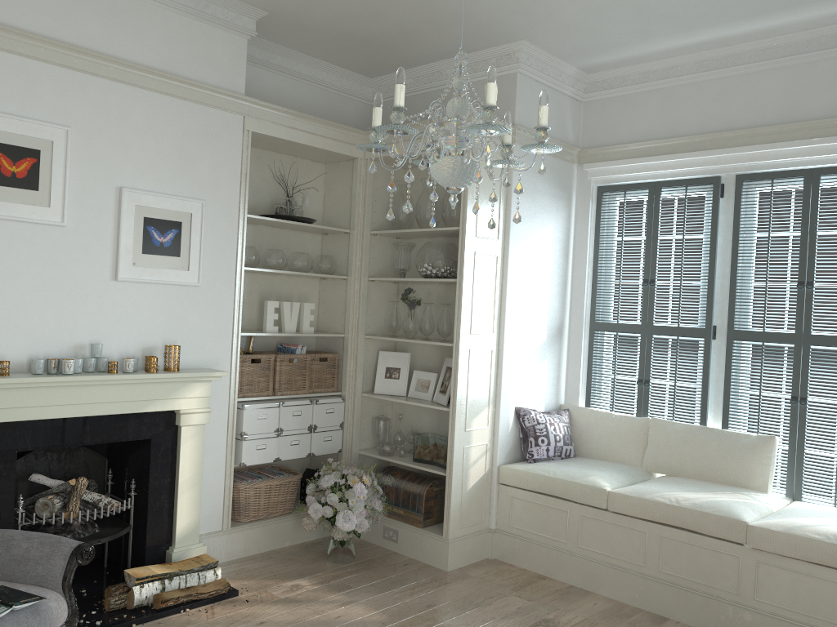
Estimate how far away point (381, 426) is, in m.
5.098
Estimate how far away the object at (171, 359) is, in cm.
400.1
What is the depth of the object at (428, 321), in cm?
494.2
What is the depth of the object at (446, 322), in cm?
483.2
